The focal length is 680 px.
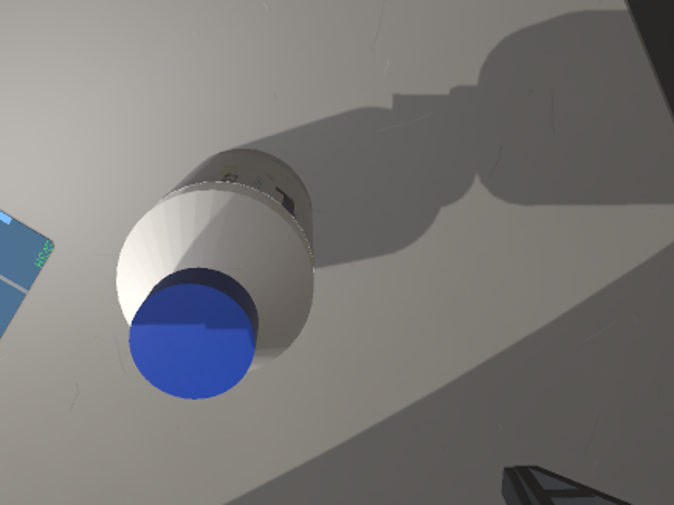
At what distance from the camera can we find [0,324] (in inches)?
11.94

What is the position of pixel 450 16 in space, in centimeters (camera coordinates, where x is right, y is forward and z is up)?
(4.6, 27.6, 9.5)

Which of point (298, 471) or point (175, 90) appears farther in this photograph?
point (298, 471)

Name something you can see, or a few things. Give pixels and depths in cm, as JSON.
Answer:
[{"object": "bottle", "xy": [219, 274], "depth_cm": 16.8}]

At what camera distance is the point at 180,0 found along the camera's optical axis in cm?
27.1

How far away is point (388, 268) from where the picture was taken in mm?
304

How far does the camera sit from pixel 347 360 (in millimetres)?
315

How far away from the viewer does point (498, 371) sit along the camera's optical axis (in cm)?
32.0

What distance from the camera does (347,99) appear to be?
28.3 cm

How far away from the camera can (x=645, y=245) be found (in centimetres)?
30.6

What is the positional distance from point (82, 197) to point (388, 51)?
14.3cm

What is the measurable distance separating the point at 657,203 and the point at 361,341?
14.5 centimetres

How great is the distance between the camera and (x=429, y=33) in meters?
0.28

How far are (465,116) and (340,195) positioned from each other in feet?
0.20

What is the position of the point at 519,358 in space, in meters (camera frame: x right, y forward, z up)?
(0.086, 0.319, -0.050)

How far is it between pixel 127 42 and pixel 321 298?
13.4cm
